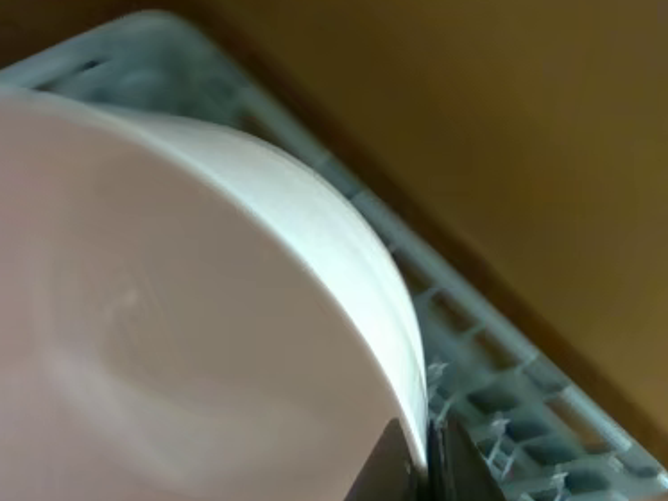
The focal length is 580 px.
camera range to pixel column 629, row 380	48.9 cm
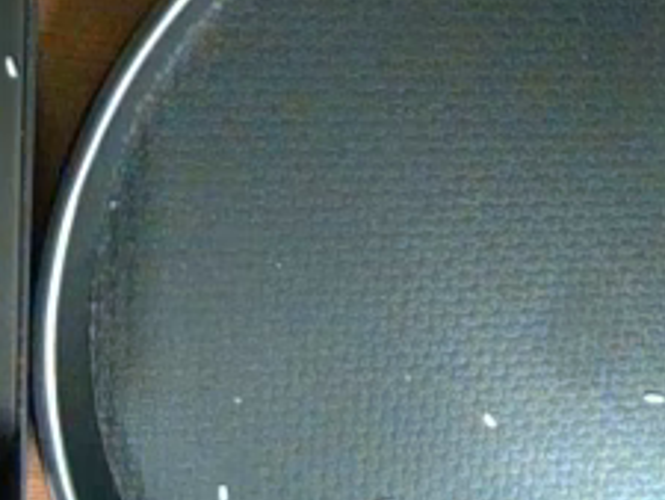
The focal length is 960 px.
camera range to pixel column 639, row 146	31.4 cm
